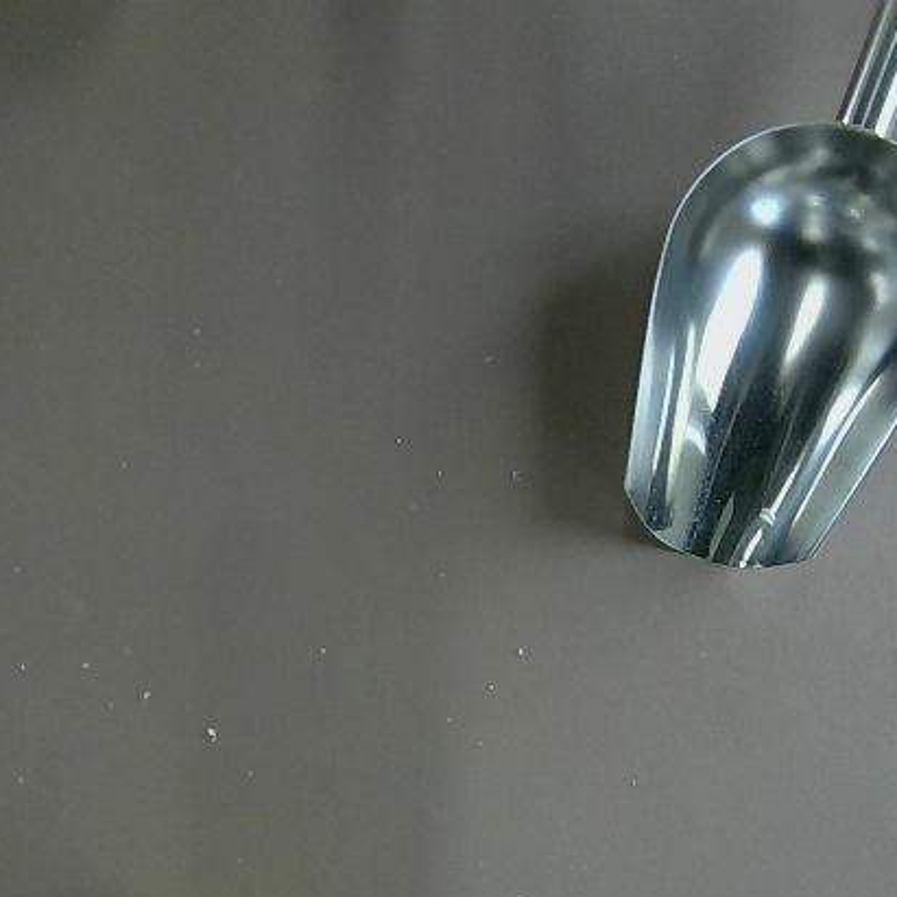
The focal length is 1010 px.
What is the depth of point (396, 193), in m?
0.369
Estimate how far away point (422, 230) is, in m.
0.369
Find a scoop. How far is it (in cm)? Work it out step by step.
Pixel: (808, 282)
Opposite edges: (751, 565), (845, 96)
Span in pixels = sqrt((845 - 751)^2 + (565 - 96)^2) = 478 px
True span ≈ 16.0 cm
Distance = focal length * true span / span in pixels = 1010 * 16.0 / 478 = 33.8 cm
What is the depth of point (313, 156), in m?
0.369
